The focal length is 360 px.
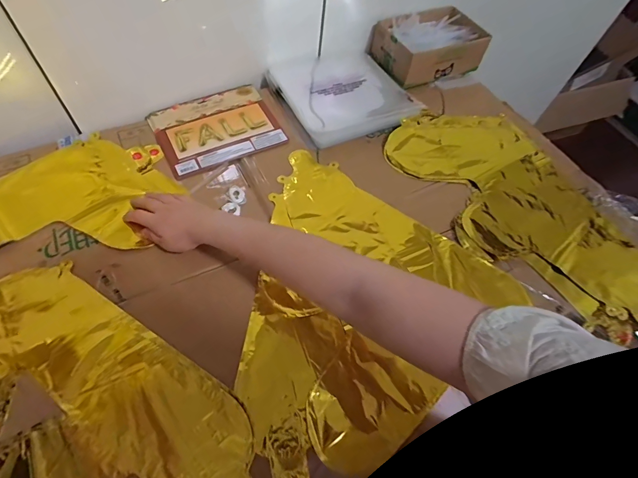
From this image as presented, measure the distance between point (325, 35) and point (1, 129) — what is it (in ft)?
1.901

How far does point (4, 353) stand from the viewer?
0.398 meters

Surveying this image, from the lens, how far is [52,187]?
51.8 cm

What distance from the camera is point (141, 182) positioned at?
0.538m

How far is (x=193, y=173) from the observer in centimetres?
55.6

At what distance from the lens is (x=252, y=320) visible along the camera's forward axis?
1.468 feet

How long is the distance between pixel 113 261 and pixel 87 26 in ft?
1.262

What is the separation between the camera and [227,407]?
0.396 metres

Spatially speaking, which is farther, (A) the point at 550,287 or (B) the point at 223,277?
(A) the point at 550,287

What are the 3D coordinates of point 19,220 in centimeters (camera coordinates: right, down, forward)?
(-42.0, -2.7, 48.3)

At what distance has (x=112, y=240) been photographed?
485mm

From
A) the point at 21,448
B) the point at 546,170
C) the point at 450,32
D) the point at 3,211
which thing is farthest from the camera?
the point at 450,32

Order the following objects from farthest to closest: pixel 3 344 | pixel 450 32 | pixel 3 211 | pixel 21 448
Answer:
pixel 450 32, pixel 3 211, pixel 3 344, pixel 21 448

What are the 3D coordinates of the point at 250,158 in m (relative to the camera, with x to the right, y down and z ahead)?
(-0.114, -0.132, 0.589)

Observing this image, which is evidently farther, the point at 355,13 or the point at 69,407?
the point at 355,13

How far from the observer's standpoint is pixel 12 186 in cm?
50.7

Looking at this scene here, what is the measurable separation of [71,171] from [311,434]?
0.509 meters

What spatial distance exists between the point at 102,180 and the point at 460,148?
607 millimetres

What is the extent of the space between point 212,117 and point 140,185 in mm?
180

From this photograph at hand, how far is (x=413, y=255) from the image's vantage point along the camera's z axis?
0.530m

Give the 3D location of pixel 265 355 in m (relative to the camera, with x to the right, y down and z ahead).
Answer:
(-0.065, 0.138, 0.429)

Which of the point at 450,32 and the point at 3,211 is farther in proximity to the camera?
the point at 450,32

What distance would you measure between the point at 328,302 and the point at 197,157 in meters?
0.356
